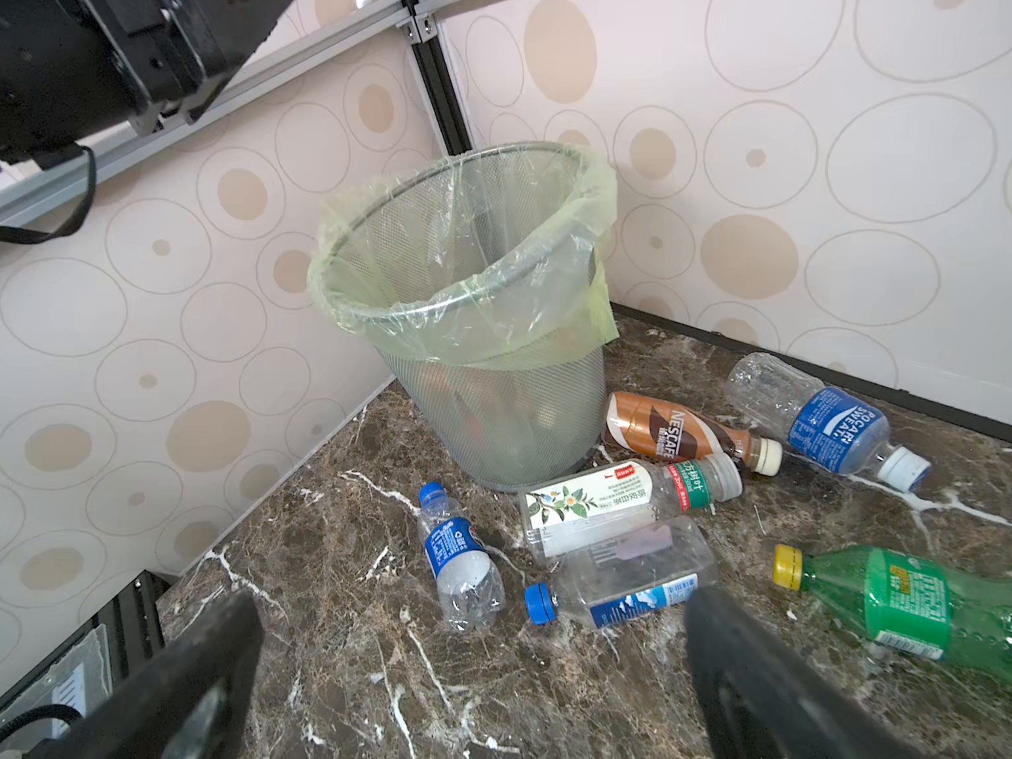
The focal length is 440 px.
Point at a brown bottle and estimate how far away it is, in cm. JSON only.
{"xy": [654, 427], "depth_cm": 45.1}
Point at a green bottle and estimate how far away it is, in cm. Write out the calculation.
Pixel: (969, 607)
Opposite edges: (924, 656), (952, 570)
Size in pixels = √((952 − 924)² + (656 − 570)²) = 90 px
Physical size ≈ 5.7 cm
Depth = focal length × physical size ÷ size in pixels = 440 × 5.7 ÷ 90 = 27.9 cm
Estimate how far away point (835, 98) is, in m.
0.371
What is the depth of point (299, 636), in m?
0.485
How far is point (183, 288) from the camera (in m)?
0.551
